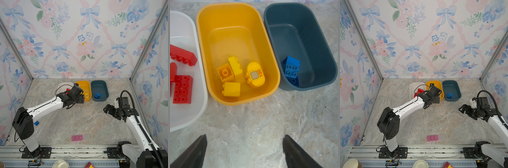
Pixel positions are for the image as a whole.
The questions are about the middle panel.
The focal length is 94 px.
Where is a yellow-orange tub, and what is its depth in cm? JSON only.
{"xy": [236, 19], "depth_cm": 28.2}
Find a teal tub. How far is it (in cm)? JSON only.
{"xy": [316, 36], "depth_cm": 28.1}
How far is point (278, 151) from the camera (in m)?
0.242
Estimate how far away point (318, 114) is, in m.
0.282
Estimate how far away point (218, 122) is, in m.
0.237
